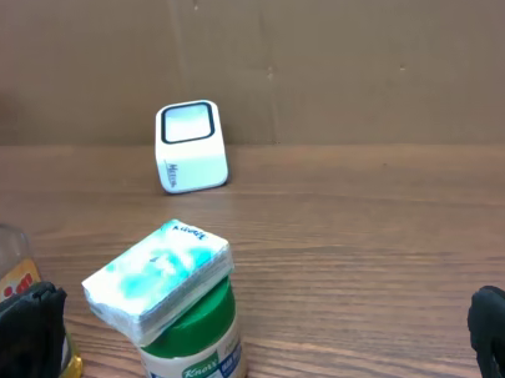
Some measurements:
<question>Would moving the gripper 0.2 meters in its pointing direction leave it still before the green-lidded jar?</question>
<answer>no</answer>
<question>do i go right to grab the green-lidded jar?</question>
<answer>no</answer>
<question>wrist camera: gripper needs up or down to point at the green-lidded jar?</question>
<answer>down</answer>
